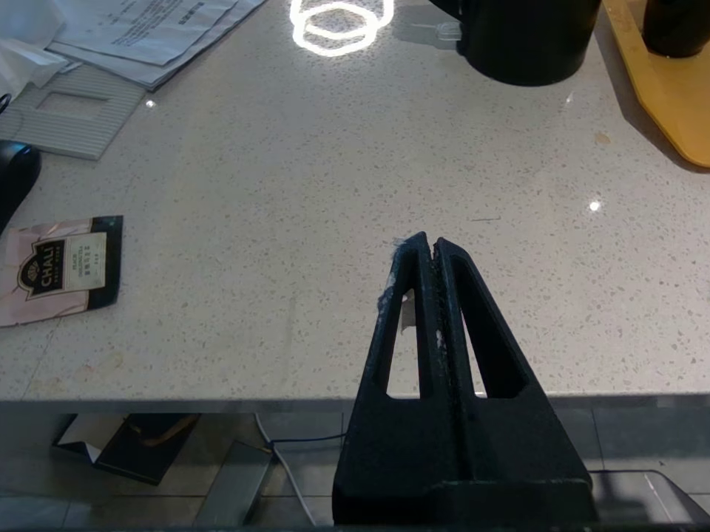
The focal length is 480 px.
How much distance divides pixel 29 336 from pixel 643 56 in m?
0.598

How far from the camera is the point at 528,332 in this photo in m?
0.349

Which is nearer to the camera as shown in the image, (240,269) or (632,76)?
(240,269)

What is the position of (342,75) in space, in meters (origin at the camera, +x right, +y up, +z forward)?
(-0.013, 0.202, 0.516)

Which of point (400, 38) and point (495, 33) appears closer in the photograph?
point (495, 33)

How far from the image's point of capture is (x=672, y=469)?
3.380 ft

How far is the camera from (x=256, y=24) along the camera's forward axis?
22.45 inches

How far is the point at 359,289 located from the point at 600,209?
22.0 cm

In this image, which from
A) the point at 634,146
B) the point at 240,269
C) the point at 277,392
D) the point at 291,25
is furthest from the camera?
the point at 291,25

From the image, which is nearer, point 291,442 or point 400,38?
point 400,38

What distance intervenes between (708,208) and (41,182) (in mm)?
595

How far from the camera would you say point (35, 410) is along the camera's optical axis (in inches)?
14.22

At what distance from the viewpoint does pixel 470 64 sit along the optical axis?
20.25 inches

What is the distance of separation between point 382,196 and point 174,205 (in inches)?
7.17

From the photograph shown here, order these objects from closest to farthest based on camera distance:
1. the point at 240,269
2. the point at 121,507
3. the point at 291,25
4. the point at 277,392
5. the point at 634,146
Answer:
the point at 277,392
the point at 240,269
the point at 634,146
the point at 291,25
the point at 121,507

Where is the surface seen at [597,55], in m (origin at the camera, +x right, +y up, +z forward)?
(0.263, 0.229, 0.506)

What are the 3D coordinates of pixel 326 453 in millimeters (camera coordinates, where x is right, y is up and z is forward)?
(-63, -425, 1100)

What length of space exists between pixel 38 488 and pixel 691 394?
131.0 cm

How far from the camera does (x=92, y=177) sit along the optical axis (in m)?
0.458

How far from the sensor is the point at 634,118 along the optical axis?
45.6 cm

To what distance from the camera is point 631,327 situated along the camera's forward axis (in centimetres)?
34.5

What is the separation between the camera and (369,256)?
0.393 meters

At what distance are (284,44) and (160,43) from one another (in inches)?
5.30
